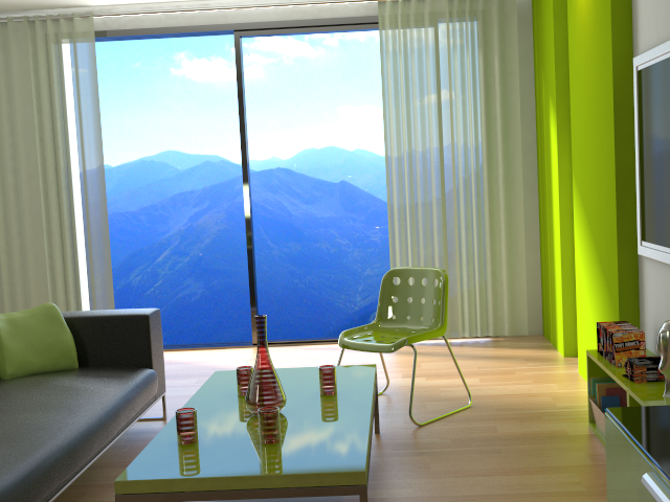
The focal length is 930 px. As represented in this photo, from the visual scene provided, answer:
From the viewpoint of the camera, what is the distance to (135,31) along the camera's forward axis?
709cm

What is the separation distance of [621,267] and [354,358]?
8.18ft

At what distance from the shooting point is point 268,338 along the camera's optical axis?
13477mm

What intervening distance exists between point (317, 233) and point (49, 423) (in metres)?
9.72

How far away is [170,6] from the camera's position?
707 centimetres

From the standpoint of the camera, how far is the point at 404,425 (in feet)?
15.6

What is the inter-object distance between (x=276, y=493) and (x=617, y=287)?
2344 mm

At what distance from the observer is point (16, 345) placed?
4644 millimetres

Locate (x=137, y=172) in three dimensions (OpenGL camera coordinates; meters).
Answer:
(-2.74, 1.10, -13.01)

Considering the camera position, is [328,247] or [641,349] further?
[328,247]

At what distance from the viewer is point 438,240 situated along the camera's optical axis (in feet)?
22.7

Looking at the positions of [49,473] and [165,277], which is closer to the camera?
[49,473]

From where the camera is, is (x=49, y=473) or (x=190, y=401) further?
(x=190, y=401)

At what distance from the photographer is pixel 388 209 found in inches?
275

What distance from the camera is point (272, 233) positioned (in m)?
13.4

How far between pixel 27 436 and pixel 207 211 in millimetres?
9821

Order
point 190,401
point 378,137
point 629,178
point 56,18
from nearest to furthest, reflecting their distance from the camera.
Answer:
point 190,401 → point 629,178 → point 56,18 → point 378,137

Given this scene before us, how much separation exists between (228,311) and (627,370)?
32.6 feet

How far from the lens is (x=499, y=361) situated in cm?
619

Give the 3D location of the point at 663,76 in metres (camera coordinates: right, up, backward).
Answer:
(1.39, 0.74, -3.88)

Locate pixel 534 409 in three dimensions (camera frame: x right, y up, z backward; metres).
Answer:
(1.06, -0.84, -4.90)

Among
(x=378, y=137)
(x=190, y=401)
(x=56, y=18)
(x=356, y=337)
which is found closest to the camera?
(x=190, y=401)

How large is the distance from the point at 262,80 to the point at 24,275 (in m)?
6.67
